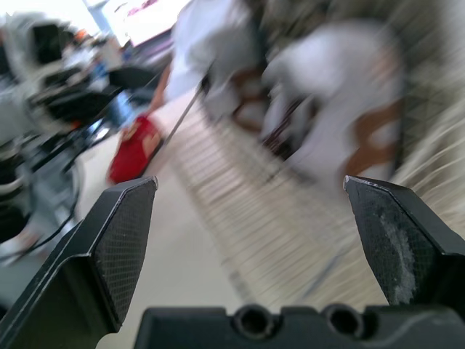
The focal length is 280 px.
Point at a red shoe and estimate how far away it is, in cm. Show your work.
Location: (141, 139)
Endpoints: (112, 181), (153, 123)
Span in pixels = sqrt((153 - 112)**2 + (181 - 123)**2) = 71 px
Physical span ~ 13.6 cm
Depth = focal length * physical span / span in pixels = 280 * 13.6 / 71 = 53.6 cm
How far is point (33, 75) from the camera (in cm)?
28.7
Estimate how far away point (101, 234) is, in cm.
6.4
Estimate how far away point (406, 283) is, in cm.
6.8
